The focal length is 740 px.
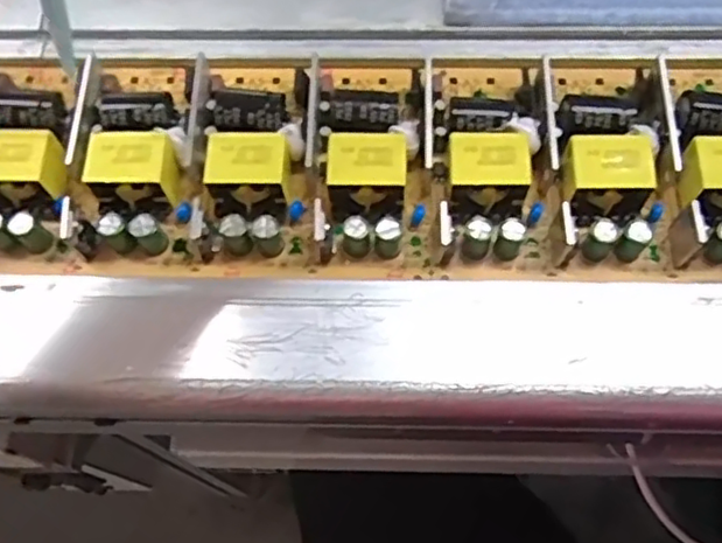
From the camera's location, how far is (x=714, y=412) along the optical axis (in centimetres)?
24.3

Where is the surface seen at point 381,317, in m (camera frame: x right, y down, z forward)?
(0.007, 0.016, 0.256)

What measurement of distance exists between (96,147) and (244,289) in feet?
0.252

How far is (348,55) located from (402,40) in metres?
0.023

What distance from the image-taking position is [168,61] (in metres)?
0.312

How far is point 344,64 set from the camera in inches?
12.14

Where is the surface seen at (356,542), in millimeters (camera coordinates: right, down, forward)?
(-3, 159, 428)

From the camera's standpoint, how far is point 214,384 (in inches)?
9.79

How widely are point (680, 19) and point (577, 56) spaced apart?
4.2cm

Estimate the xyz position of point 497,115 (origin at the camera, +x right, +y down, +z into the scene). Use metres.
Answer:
(0.051, -0.059, 0.280)

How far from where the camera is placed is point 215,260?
0.277 metres

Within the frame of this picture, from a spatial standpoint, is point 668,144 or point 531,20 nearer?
point 668,144

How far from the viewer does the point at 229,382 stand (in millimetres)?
248

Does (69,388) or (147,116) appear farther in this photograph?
(147,116)

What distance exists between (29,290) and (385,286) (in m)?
0.129

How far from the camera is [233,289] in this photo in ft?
0.866

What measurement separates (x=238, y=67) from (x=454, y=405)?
166mm

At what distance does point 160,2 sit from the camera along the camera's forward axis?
316mm

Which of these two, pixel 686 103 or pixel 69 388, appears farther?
pixel 686 103

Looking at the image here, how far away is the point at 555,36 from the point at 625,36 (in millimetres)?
28

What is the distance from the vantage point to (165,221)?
11.22 inches
